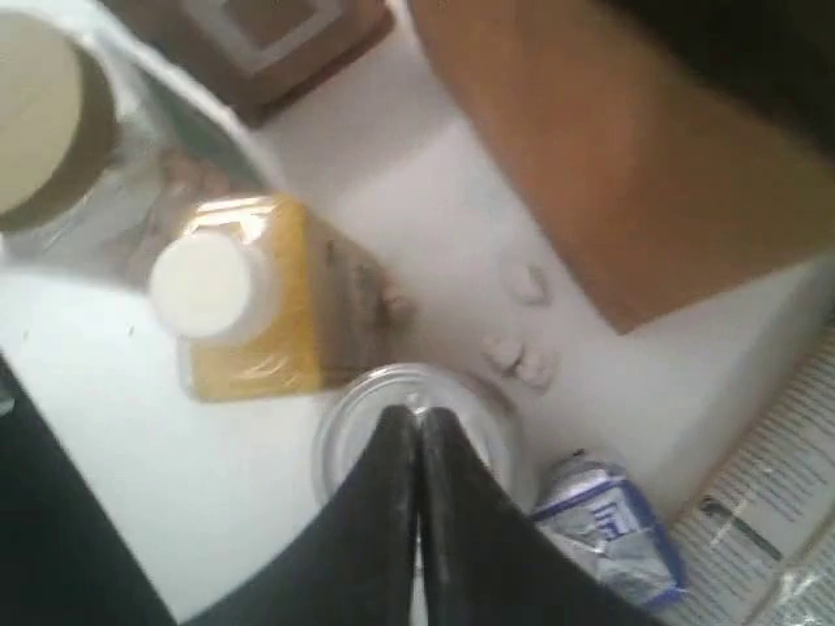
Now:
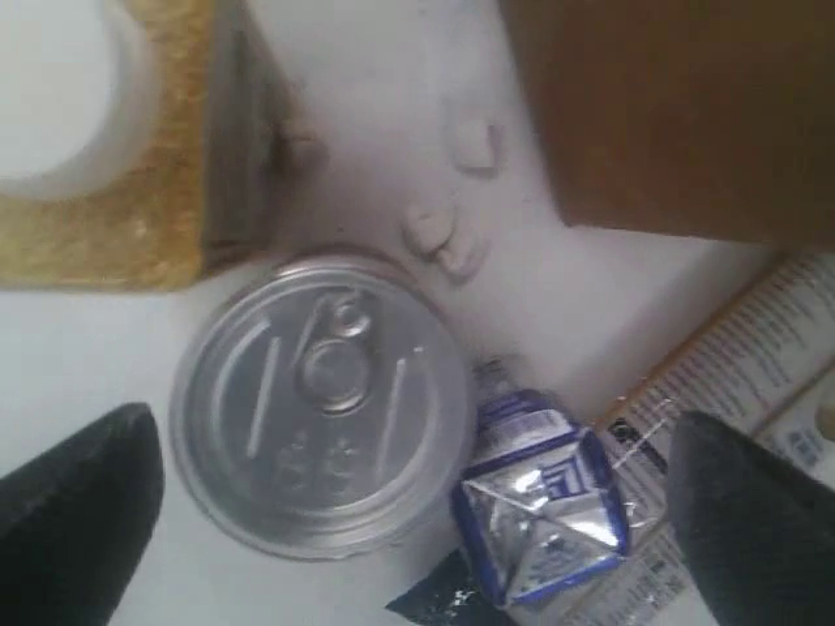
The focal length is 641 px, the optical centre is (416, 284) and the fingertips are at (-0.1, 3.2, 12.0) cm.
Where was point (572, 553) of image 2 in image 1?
[635, 587]
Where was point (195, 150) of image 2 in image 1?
[306, 312]
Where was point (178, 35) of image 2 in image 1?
[285, 252]
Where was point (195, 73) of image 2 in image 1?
[296, 271]
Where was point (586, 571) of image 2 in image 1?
[653, 602]
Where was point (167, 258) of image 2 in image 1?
[297, 373]
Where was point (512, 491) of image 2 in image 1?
[572, 532]
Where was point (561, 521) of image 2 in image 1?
[619, 557]
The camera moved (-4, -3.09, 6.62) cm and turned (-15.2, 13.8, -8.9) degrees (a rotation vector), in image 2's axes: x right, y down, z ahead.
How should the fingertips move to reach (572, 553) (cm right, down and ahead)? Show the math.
Same point in image 1: (635, 587)
Lens distortion: small
With the camera's turn undone = (635, 587) rotated by (15.2, -13.8, 8.9) degrees = (431, 405)
Shift in y = 405 - 553 = -148 px
Pixels from centre = 405 - 284 = 121 px
Depth = (focal length × move down - pixels from centre × move ahead) / shift = (641 × (-3.09) - 121 × 6.62) / (-148) = (-1980.69 - 801.02) / (-148) = -2781.71 / (-148) = 18.8 cm
Right of the camera = (x - centre x) × depth / focal length = (572 - 416) × 18.8 / 641 = 4.6 cm
Down from the camera = (y - centre y) × depth / focal length = (553 - 284) × 18.8 / 641 = 7.9 cm
Offset = (right, down, depth) - fingertips = (4.6, 7.9, 18.8) - (-0.1, 3.2, 12.0) = (4.7, 4.7, 6.8) cm
Would the fingertips close on that exact spot? no
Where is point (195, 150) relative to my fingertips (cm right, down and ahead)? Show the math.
Same point in image 1: (306, 312)
Lens distortion: small
With the camera's turn undone = (306, 312) rotated by (15.2, -13.8, 8.9) degrees = (141, 102)
Shift in x = 141 - 195 = -54 px
Pixels from centre = 141 - 416 = -275 px
Depth = (focal length × move right - pixels from centre × move ahead) / shift = (641 × (-4) - (-275) × 6.62) / (-54) = (-2564 - (-1820.5)) / (-54) = -743.5 / (-54) = 13.8 cm
Right of the camera = (x - centre x) × depth / focal length = (195 - 416) × 13.8 / 641 = -4.8 cm
Down from the camera = (y - centre y) × depth / focal length = (150 - 284) × 13.8 / 641 = -2.9 cm
Offset = (right, down, depth) - fingertips = (-4.8, -2.9, 13.8) - (-0.1, 3.2, 12.0) = (-4.7, -6.1, 1.8) cm
Would the fingertips close on that exact spot? no
